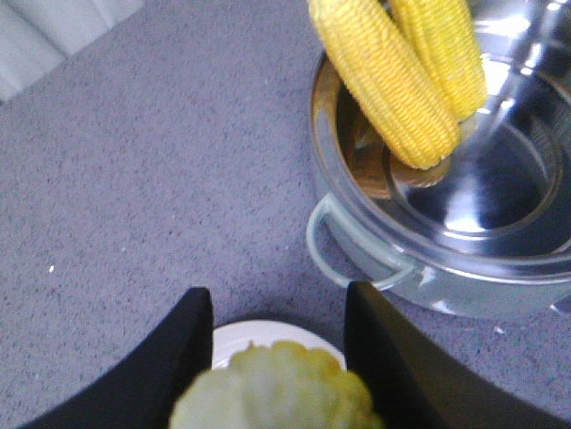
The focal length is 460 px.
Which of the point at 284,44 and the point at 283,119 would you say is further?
the point at 284,44

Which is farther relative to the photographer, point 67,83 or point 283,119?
point 67,83

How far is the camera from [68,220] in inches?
18.90

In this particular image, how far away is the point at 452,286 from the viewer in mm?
276

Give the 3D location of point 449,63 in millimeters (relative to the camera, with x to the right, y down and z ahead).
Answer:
(115, -106, 328)

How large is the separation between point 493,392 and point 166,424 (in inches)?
1.95

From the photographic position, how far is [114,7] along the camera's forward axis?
1.776 ft

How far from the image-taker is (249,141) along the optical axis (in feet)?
1.566

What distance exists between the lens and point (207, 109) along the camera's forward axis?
1.643 feet

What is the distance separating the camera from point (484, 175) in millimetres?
392

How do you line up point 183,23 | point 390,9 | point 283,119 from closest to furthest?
point 390,9, point 283,119, point 183,23

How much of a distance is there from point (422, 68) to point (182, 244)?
266 millimetres

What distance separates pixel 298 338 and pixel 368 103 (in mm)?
193

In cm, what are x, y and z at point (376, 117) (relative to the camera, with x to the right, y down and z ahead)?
(6.2, -6.6, 31.7)

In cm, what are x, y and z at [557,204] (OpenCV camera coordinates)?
(20.7, -0.8, 36.1)

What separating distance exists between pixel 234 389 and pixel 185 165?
419 millimetres

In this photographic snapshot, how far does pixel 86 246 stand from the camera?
46.6cm

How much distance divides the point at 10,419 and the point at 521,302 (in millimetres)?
428

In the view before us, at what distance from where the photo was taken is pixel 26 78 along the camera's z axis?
1.762ft

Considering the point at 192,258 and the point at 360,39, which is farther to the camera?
the point at 192,258

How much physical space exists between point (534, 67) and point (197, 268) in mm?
337

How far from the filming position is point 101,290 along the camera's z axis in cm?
44.7

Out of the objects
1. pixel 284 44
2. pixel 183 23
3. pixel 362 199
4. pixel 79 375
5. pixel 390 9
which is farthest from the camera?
pixel 183 23
